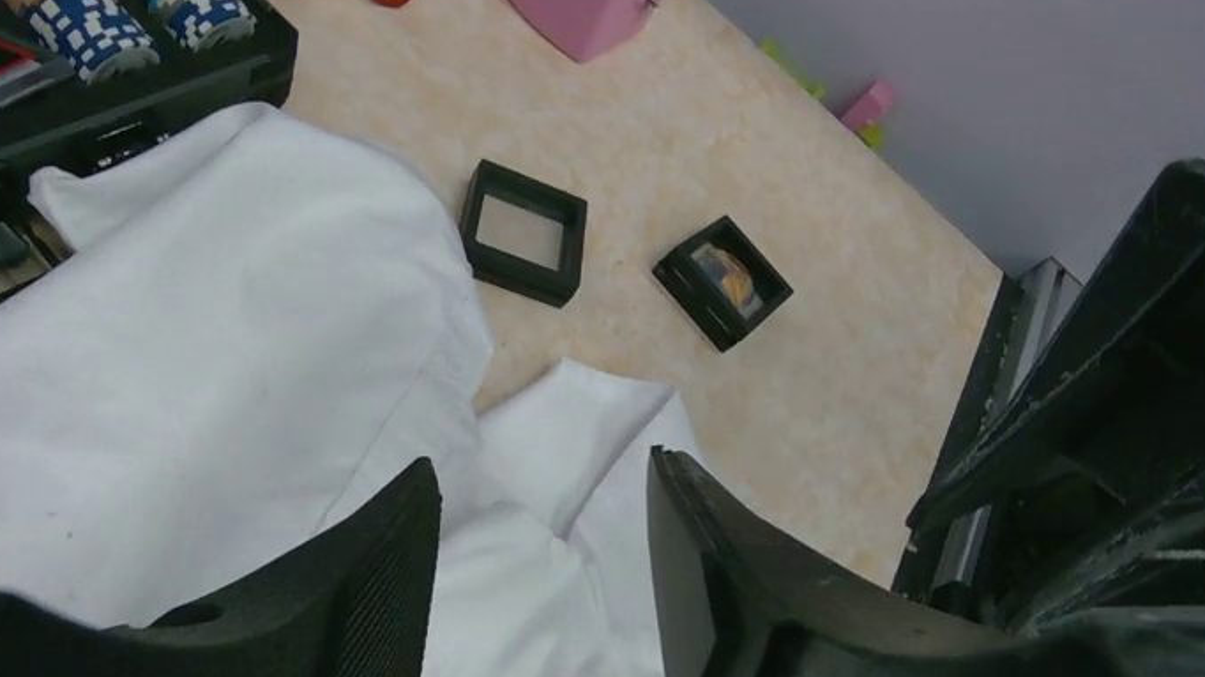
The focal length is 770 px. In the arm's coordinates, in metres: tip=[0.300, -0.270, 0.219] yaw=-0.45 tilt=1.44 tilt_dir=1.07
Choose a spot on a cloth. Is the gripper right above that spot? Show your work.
Cloth: pixel (177, 407)
Going straight down, the gripper lands at: (375, 666)
Error right in the picture ~ -0.095 m
Error up in the picture ~ 0.084 m
Picture right, in the arm's axes = (cos(yaw), sin(yaw)) = (cos(-0.45), sin(-0.45)) = (0.900, -0.435)
Picture up, in the arm's axes = (-sin(yaw), cos(yaw)) = (0.435, 0.900)
Move = error right * picture right + error up * picture up = -0.095 * (0.900, -0.435) + 0.084 * (0.435, 0.900) = (-0.049, 0.117) m
Goal = tip + move = (0.300, -0.270) + (-0.049, 0.117) = (0.251, -0.153) m
Length of the move = sqrt((-0.049)**2 + 0.117**2) = 0.127 m
Lined up (within 0.02 m)? 0.127 >= 0.02, so no
